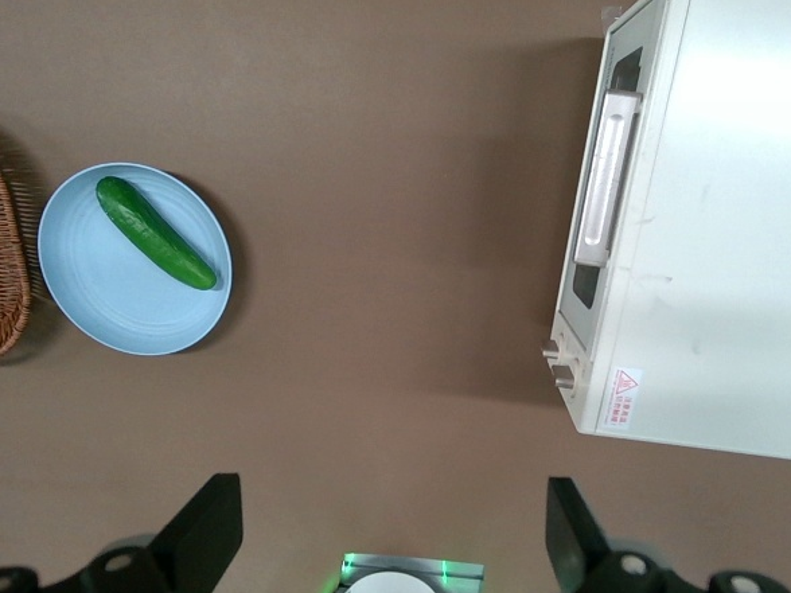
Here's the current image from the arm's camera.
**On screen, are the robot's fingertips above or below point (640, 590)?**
Above.

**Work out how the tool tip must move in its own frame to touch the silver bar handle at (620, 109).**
Right by 14.6 centimeters; up by 16.4 centimeters; forward by 25.3 centimeters.

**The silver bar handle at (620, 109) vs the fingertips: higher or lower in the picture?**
Higher.

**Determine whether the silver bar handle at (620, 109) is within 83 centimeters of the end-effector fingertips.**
Yes.

